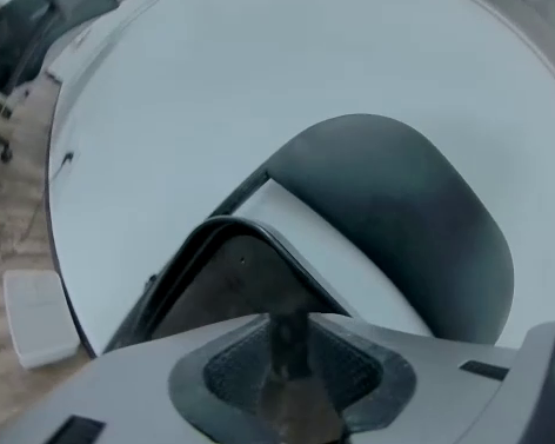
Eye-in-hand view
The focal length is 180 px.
Query: Depth check: is point (156, 212) in front of point (355, 209) from the camera's point of view? Answer yes or no.
Result: no
Query: Check whether the distance from the camera to point (348, 210) exceeds 0.4 meters. Answer yes or no.
Result: no
Query: From the camera, how far is point (232, 157)?
Result: Estimated at 0.273 meters.
